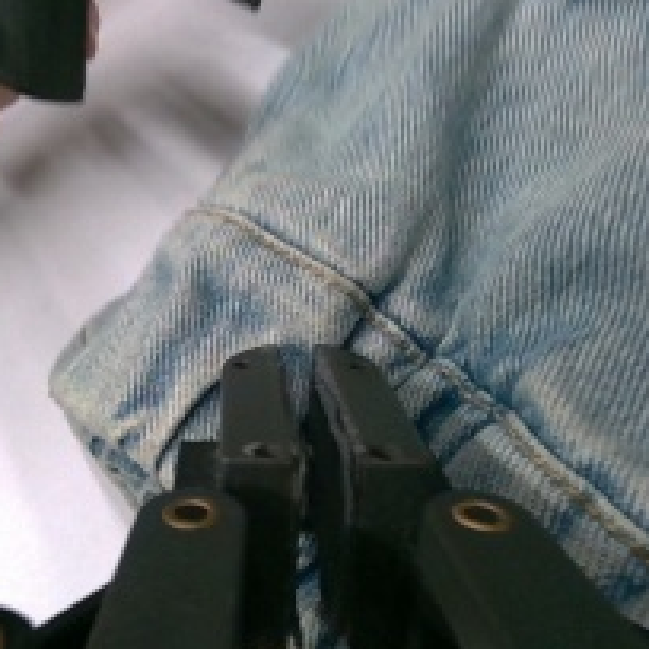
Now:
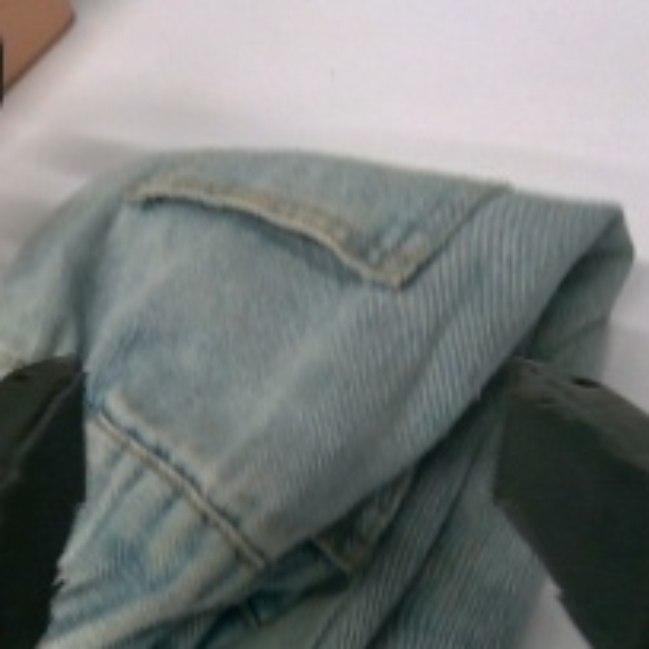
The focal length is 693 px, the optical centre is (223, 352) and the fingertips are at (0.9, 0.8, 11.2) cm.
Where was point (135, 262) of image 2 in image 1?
[556, 101]
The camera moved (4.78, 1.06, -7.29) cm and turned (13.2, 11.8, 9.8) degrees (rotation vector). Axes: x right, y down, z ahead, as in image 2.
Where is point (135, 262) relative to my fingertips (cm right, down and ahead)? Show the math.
Same point in image 1: (556, 101)
Lens distortion: small
With the camera's turn undone = (556, 101) rotated by (-13.2, -11.8, -9.8) degrees = (353, 246)
Shift in x = 353 - 135 = 218 px
Pixels from centre = 353 - 223 = 130 px
Depth = (focal length * move right - pixels from centre * move ahead) / shift = (693 * 4.78 - 130 * (-7.29)) / 218 = (3312.54 - (-947.7)) / 218 = 4260.24 / 218 = 19.5 cm
Right of the camera = (x - centre x) * depth / focal length = (135 - 223) * 19.5 / 693 = -2.5 cm
Down from the camera = (y - centre y) * depth / focal length = (262 - 352) * 19.5 / 693 = -2.5 cm
From the fingertips = (right, down, depth) - fingertips = (-2.5, -2.5, 19.5) - (0.9, 0.8, 11.2) = (-3.4, -3.3, 8.3) cm
Would the fingertips close on that exact spot? no
